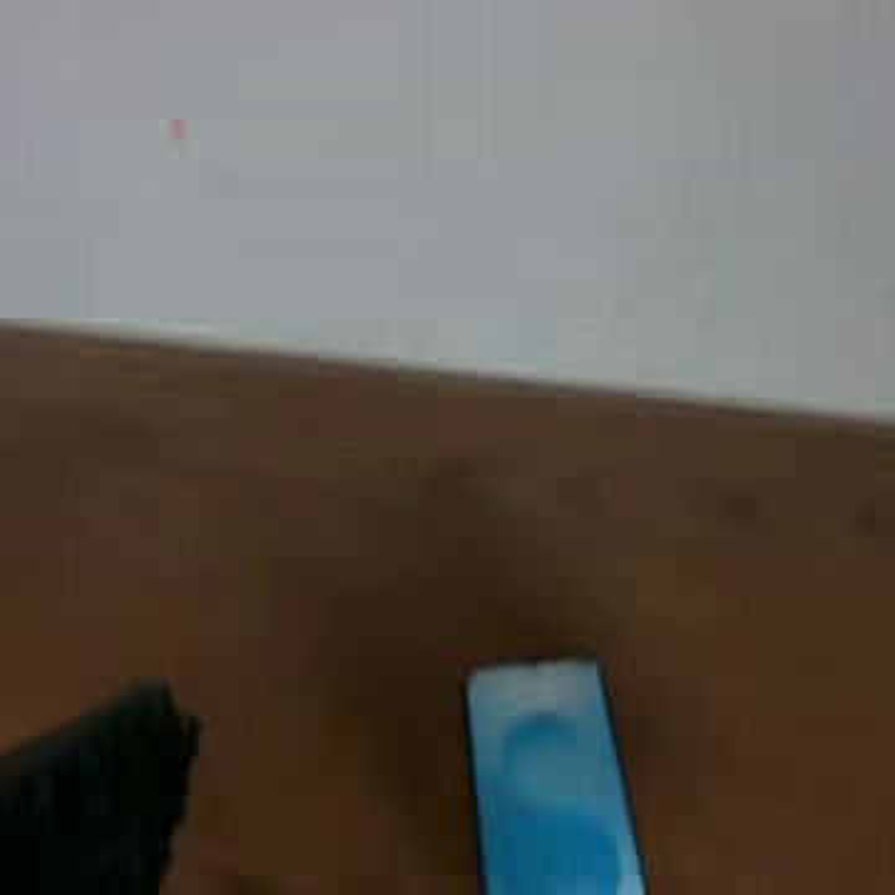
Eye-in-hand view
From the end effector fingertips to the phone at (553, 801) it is 32.8 cm.
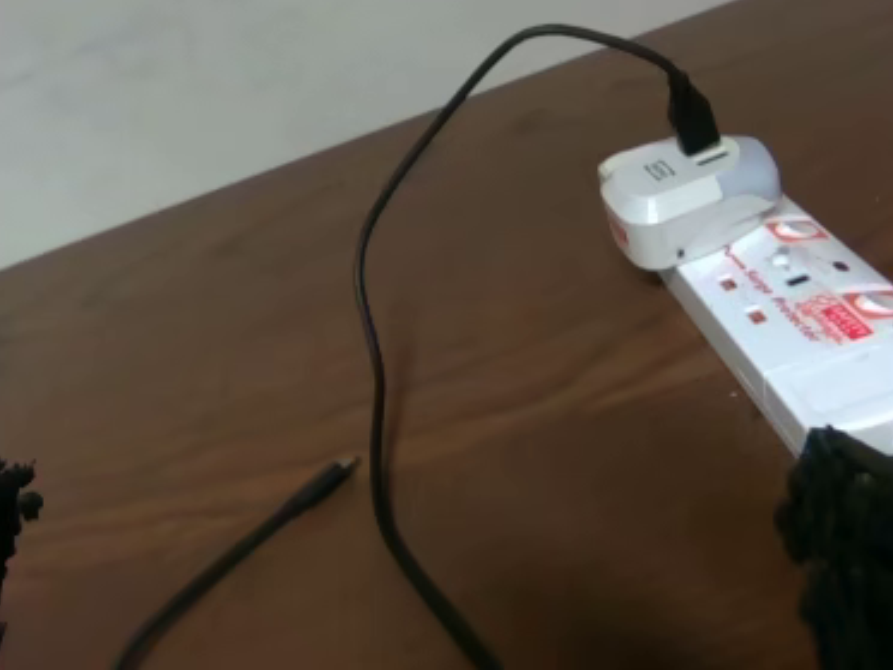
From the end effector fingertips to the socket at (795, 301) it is 24.6 cm.
